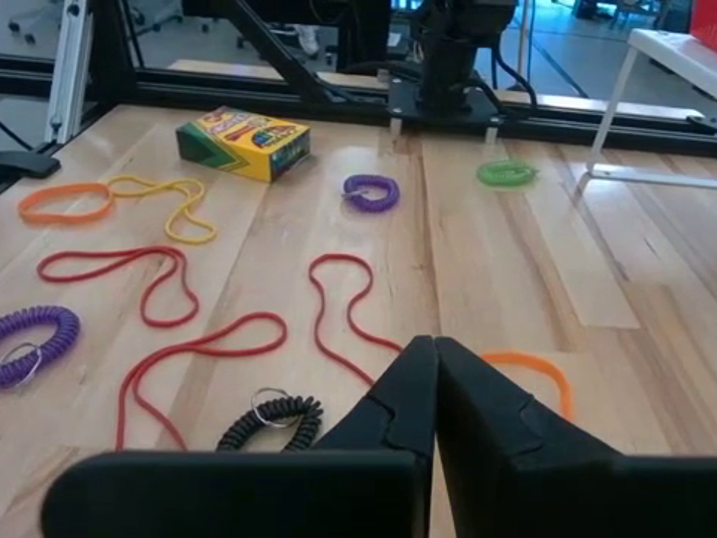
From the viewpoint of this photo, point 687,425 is 0.244 m away.
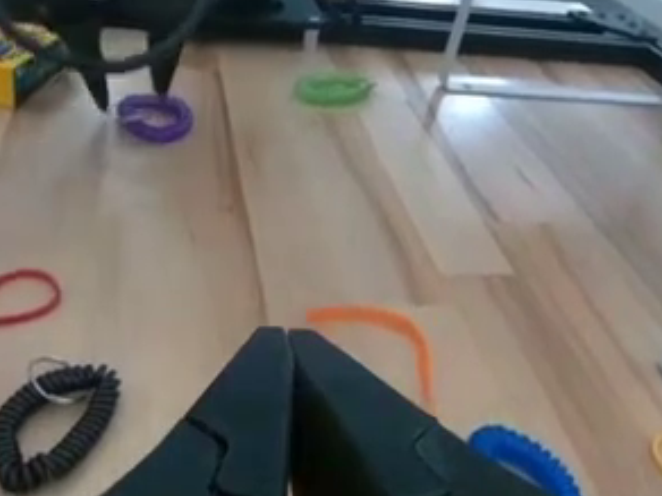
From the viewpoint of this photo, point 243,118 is 0.484 m away.
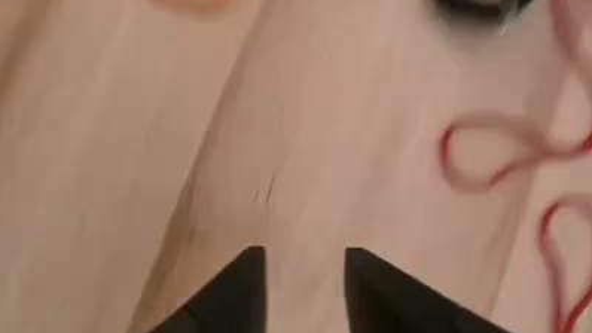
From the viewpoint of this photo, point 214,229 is 0.183 m away.
